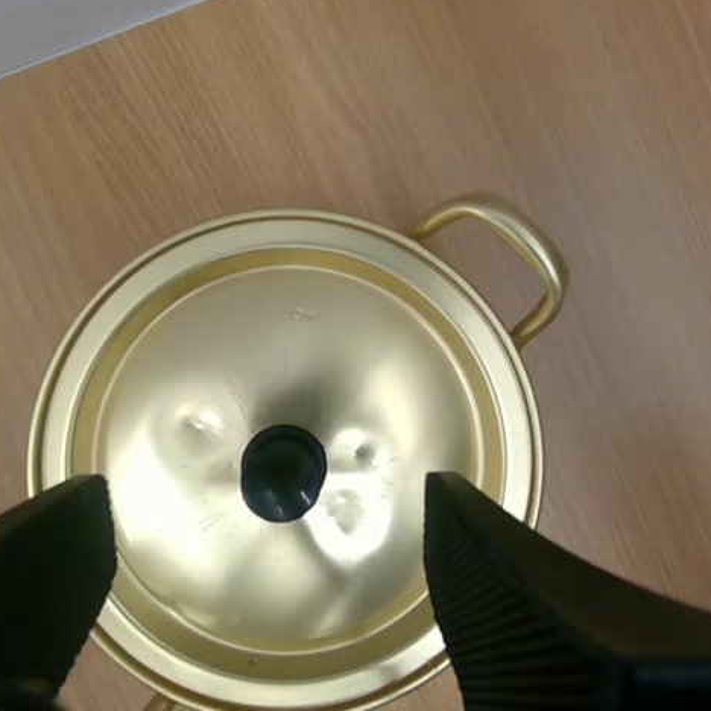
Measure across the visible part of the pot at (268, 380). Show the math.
Physical size ≈ 17.4 cm
Edges: (29, 452), (541, 452)
Size in pixels = 541 - 29 = 512 px
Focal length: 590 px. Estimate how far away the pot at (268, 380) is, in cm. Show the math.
Distance = focal length * physical size / size in pixels = 590 * 17.4 / 512 = 20.1 cm
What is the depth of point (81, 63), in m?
0.260
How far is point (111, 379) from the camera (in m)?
0.198
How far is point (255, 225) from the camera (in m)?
0.200
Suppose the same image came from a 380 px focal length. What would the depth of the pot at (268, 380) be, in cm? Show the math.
Distance = focal length * physical size / size in pixels = 380 * 17.4 / 512 = 12.9 cm
